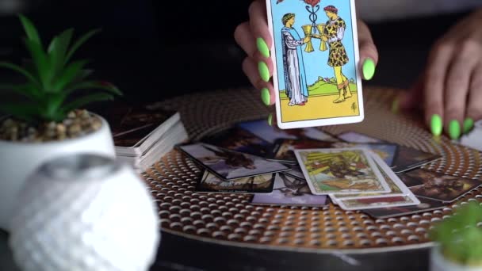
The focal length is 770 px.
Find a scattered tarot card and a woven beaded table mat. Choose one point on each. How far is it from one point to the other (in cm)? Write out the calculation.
Scattered tarot card: pixel (230, 162), depth ~ 78.2 cm
Woven beaded table mat: pixel (297, 219), depth ~ 68.6 cm
Gap across the image ~ 7.7 cm
Depth gap = 78.2 - 68.6 = 9.6 cm
Total distance = sqrt(gap across the image**2 + depth gap**2) = sqrt(7.7**2 + 9.6**2) = 12.3 cm
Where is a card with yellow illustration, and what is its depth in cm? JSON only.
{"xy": [341, 171], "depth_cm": 75.3}
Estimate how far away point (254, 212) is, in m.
0.70
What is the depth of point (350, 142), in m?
0.83
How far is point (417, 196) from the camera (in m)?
0.71
